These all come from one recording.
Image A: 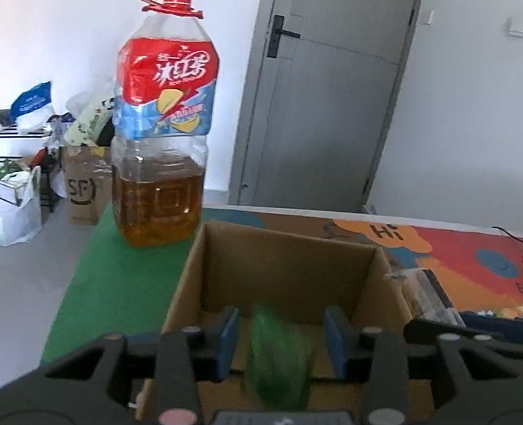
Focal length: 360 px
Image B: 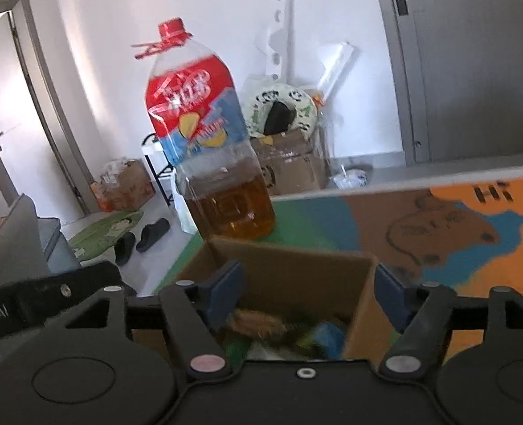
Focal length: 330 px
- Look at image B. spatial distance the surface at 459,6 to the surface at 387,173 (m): 1.056
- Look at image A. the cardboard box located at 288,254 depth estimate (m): 0.299
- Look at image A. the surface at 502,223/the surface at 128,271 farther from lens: surface at 502,223
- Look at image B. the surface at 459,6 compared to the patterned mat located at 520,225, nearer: patterned mat located at 520,225
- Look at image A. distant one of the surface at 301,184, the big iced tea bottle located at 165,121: surface at 301,184
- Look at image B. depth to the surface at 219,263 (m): 0.301
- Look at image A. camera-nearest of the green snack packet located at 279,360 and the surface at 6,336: green snack packet located at 279,360
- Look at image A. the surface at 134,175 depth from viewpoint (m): 0.366
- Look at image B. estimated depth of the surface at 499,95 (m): 1.414
